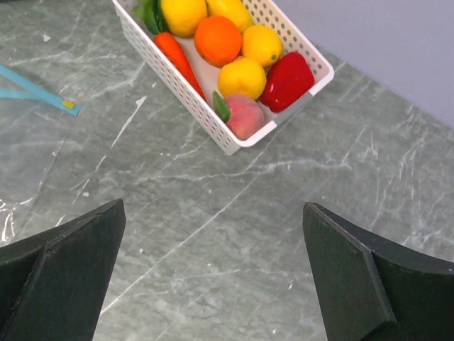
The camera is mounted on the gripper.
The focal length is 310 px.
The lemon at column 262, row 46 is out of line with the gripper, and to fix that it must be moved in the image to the left.
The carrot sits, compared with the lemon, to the left in the photo.
